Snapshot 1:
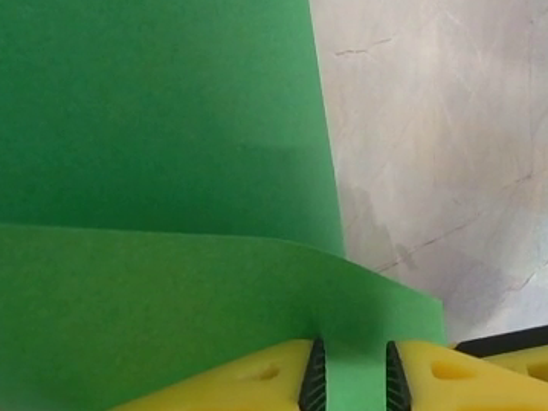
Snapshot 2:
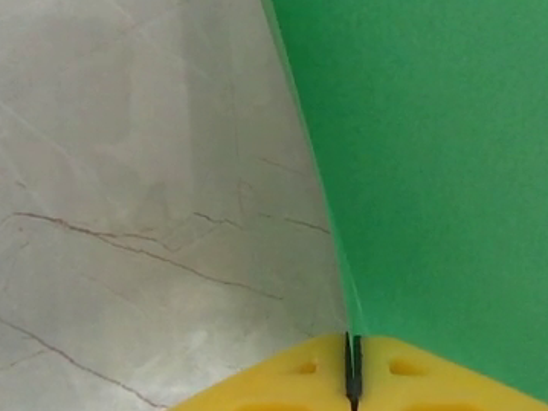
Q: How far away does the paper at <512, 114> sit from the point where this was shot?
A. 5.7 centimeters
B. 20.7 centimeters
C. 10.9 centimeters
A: C. 10.9 centimeters
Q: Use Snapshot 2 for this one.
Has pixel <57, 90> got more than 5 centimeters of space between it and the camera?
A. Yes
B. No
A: A. Yes
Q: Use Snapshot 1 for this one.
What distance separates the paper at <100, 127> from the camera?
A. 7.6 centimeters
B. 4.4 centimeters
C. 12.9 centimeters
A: A. 7.6 centimeters
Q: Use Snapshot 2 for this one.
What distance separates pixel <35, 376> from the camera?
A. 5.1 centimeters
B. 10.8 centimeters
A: B. 10.8 centimeters
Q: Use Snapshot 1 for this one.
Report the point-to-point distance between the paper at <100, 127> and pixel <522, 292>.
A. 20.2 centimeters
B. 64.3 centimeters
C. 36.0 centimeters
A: A. 20.2 centimeters
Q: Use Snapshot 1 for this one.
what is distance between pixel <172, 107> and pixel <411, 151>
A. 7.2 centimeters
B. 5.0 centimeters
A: A. 7.2 centimeters
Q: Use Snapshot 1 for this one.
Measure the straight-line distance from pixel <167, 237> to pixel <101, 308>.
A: 1.2 centimeters.
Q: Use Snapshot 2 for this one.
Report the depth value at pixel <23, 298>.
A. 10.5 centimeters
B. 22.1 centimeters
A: A. 10.5 centimeters
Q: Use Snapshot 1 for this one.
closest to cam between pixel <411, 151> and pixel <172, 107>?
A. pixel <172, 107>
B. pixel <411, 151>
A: A. pixel <172, 107>
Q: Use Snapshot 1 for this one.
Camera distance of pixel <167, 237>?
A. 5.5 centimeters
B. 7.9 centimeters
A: B. 7.9 centimeters
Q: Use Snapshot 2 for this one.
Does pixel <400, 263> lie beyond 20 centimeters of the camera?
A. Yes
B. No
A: B. No
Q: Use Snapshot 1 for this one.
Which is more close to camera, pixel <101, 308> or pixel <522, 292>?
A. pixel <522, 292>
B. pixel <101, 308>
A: B. pixel <101, 308>
